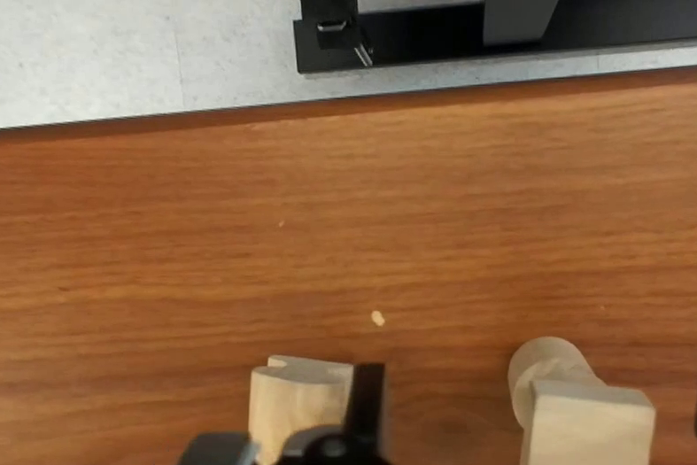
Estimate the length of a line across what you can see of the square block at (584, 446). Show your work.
True size ≈ 3.3 cm
Opposite edges: (525, 440), (649, 454)
Size in the image = sqrt((649 - 525)^2 + (454 - 440)^2) = 125 px
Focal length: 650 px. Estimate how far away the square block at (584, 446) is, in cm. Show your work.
Depth = focal length * true size / size in the image = 650 * 3.3 / 125 = 17.2 cm
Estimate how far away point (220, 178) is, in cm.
23.6
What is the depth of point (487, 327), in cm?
23.9
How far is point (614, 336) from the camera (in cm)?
23.6
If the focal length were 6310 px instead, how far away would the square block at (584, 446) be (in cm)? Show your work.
Depth = focal length * true size / size in the image = 6310 * 3.3 / 125 = 166.6 cm
